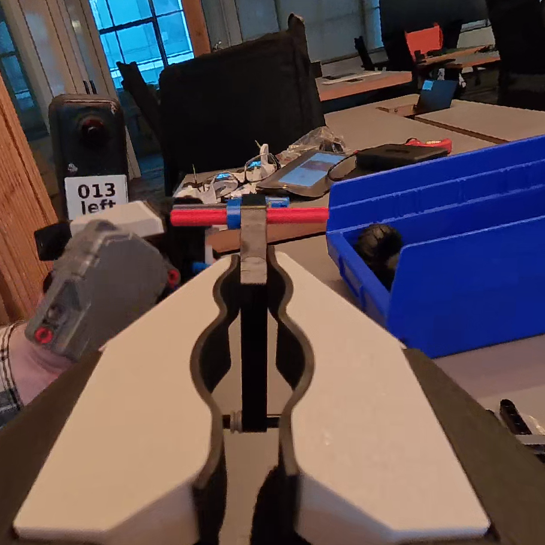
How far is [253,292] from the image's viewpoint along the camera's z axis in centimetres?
13.2

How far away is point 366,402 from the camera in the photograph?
0.08 m

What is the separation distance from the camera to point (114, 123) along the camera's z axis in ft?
1.01

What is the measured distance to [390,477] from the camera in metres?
0.07

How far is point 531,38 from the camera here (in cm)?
232.3

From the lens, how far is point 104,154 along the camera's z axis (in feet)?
1.02

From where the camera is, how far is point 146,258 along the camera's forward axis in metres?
0.17

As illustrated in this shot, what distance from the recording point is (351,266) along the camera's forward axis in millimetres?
442

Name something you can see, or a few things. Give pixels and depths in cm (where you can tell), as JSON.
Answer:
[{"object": "black beam", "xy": [253, 351], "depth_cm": 14.1}, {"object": "red axle", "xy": [292, 215]}]
